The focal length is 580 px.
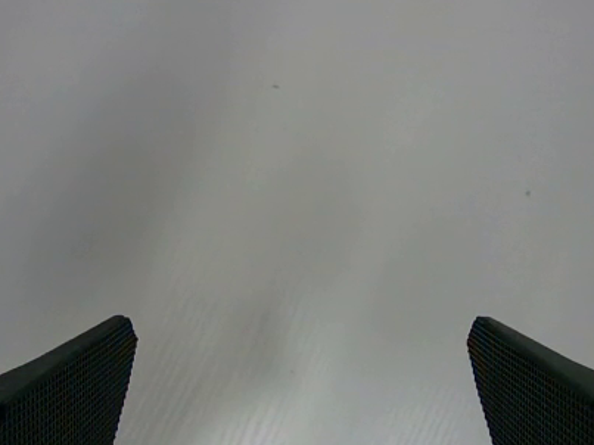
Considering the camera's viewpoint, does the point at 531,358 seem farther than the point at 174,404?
No

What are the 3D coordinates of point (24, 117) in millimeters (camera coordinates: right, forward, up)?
(-149, 325, 57)

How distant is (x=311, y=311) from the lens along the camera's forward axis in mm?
334

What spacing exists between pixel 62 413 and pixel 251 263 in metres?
0.225

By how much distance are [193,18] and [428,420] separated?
0.905 feet

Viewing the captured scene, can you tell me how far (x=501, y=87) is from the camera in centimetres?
37.9

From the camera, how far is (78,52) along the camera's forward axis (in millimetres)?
336

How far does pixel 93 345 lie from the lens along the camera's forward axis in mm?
127

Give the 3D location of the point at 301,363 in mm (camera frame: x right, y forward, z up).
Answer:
(3, 328, -81)

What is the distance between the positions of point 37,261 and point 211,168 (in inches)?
4.21

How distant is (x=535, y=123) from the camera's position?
0.379 meters

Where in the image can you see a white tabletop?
[313, 130]

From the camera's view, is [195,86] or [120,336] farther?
[195,86]

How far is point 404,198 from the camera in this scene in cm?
35.5

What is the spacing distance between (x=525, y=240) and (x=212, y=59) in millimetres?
223

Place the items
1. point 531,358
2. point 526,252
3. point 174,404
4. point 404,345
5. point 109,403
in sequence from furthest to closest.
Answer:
point 526,252 > point 404,345 > point 174,404 > point 109,403 > point 531,358

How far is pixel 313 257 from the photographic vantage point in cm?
33.9

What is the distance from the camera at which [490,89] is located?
378mm
